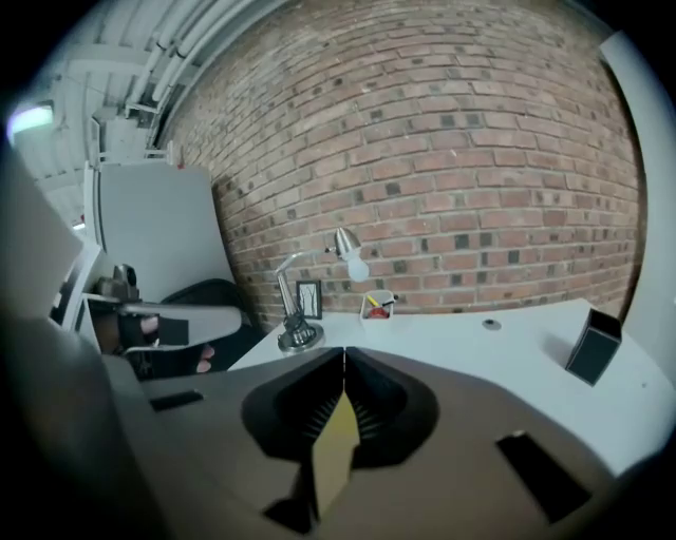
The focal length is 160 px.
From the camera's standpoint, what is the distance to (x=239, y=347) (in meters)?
0.60

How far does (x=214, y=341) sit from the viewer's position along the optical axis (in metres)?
0.51

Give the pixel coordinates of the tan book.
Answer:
(332, 444)

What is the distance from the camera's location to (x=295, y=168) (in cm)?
49.1

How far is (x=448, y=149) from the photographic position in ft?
1.08

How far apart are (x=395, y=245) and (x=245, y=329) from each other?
0.73 meters

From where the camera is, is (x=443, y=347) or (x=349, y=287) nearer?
(x=443, y=347)

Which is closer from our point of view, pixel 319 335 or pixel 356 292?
pixel 319 335

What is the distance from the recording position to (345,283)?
56.4 cm

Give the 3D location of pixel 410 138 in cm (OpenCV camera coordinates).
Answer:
(18.4, -36.4, 35.3)

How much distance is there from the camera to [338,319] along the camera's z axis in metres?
0.57

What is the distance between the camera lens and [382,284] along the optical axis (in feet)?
1.70

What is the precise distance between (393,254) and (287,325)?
0.37 meters

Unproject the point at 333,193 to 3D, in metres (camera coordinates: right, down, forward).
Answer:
(-0.034, -0.242, 0.481)

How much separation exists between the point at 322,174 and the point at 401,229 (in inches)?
11.97

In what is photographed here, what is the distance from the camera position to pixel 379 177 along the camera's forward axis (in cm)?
41.7

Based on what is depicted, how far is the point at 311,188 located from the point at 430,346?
590 mm

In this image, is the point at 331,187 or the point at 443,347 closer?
the point at 443,347
